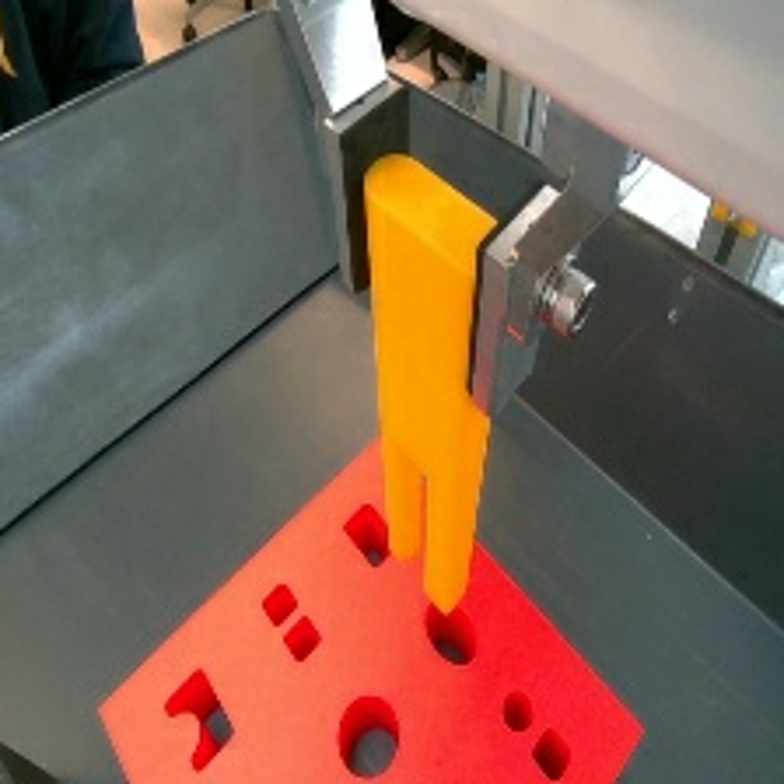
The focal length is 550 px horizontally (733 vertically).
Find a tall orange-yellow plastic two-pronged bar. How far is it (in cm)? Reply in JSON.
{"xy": [428, 236], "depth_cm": 12.1}
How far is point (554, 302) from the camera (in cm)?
10.5
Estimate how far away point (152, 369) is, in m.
0.495
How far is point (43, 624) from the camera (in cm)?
40.0
